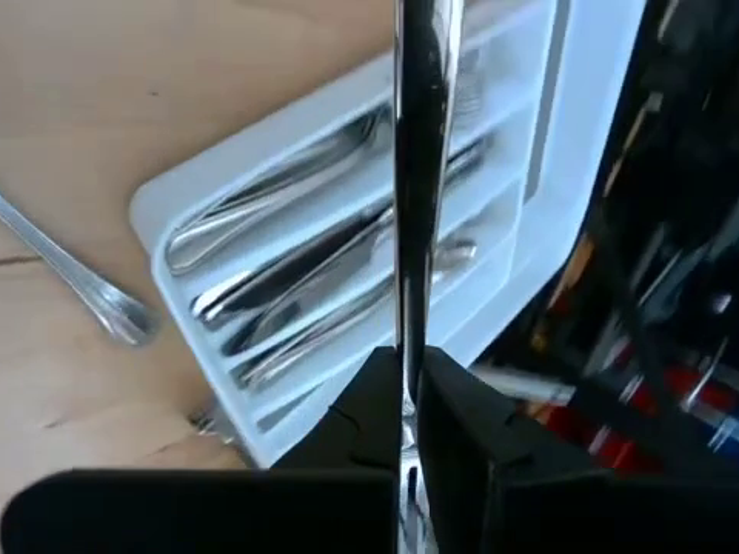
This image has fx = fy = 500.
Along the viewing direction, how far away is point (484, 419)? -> 7.0 centimetres.
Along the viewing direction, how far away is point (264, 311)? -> 27.8 centimetres.
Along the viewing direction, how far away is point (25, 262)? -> 18.4 centimetres.
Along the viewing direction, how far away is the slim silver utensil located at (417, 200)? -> 8.9 centimetres.
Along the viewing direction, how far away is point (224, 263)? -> 23.2 centimetres.
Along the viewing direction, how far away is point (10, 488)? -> 22.5 centimetres.
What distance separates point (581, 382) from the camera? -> 64.0 centimetres.
